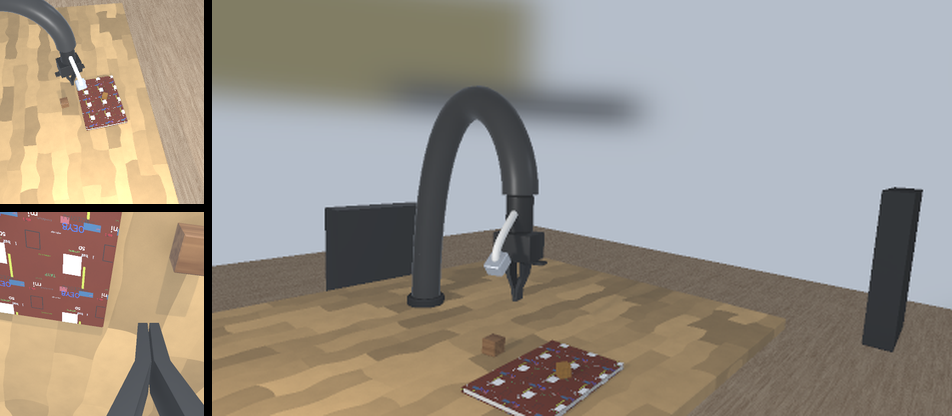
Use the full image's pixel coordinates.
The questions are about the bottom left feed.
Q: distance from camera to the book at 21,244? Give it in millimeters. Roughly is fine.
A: 197
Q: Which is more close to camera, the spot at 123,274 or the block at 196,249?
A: block at 196,249
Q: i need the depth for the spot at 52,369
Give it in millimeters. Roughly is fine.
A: 317
